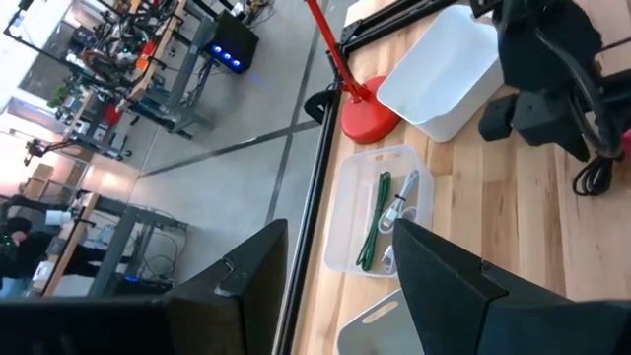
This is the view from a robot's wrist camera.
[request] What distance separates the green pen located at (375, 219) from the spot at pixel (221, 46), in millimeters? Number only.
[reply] 3376
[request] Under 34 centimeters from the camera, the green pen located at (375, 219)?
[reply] No.
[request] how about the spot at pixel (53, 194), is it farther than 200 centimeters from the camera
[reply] Yes.
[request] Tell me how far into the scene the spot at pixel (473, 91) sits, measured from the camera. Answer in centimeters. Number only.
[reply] 47.4
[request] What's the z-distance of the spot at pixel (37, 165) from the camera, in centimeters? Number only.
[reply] 391.1
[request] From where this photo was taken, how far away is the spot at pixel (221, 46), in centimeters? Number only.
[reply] 337.1
